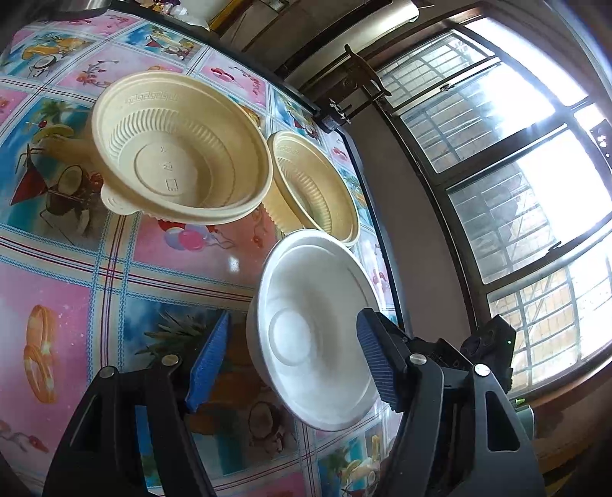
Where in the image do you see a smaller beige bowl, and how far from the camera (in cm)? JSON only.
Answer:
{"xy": [317, 187], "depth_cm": 29.8}

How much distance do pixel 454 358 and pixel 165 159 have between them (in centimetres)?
26.7

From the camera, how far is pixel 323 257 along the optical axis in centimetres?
19.2

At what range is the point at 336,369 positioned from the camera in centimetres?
17.6

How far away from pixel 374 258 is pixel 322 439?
279mm

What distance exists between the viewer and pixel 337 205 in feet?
0.956

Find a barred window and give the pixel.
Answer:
(516, 172)

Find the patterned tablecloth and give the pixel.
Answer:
(57, 306)

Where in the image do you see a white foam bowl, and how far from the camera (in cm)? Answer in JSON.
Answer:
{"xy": [306, 329], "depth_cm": 19.3}

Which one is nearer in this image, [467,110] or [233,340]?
[233,340]

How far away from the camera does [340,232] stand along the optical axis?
265mm

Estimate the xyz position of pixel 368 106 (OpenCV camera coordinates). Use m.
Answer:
(0.513, -0.985, 1.340)

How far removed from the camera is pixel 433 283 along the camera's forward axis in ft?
2.966

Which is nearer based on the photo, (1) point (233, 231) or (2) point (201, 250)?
(2) point (201, 250)

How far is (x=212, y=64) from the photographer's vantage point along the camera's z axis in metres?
0.273

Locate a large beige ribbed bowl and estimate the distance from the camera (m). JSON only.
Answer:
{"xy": [179, 153], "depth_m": 0.173}

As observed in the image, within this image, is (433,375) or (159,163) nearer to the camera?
(433,375)

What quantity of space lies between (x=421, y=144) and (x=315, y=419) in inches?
63.59

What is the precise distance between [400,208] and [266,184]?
110.3 centimetres

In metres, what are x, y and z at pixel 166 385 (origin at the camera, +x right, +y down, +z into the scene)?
(-0.043, 0.045, 0.061)

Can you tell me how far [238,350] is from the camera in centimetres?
15.1

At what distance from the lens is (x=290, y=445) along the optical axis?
0.141 meters
